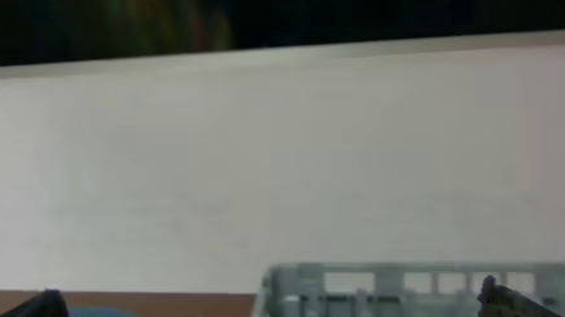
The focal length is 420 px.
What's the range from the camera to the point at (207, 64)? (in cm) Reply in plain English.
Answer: About 61.2 cm from the camera.
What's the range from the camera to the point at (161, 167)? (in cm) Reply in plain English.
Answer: About 63.5 cm from the camera.
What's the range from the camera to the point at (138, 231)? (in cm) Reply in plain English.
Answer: About 65.2 cm from the camera.
